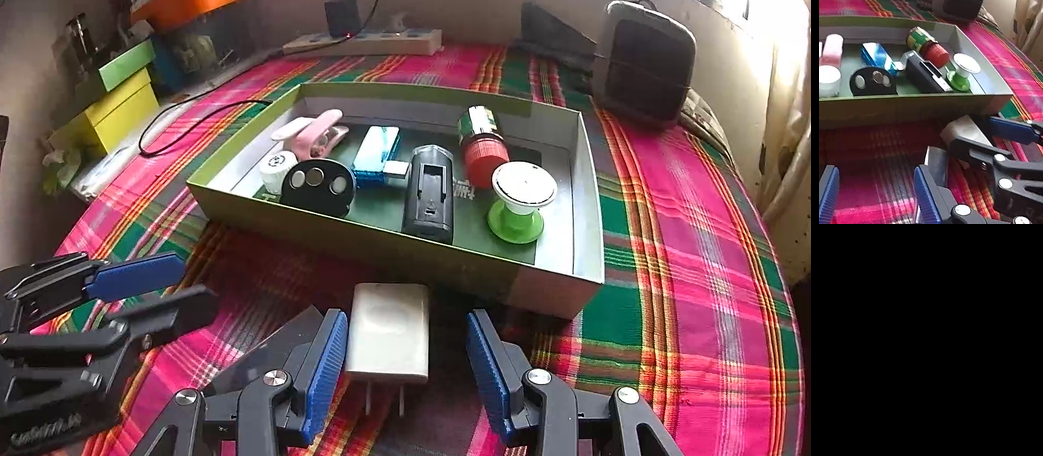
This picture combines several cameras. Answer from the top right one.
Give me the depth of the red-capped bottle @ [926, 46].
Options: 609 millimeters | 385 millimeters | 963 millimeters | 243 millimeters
243 millimeters
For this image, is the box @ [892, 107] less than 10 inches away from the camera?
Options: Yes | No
Yes
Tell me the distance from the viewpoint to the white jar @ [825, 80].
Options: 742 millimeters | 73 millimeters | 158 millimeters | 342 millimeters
158 millimeters
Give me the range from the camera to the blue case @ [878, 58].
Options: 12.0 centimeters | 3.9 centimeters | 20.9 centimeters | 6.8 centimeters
20.9 centimeters
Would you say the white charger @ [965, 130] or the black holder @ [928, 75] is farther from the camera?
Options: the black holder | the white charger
the black holder
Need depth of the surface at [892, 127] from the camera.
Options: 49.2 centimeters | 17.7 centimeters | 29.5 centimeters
17.7 centimeters
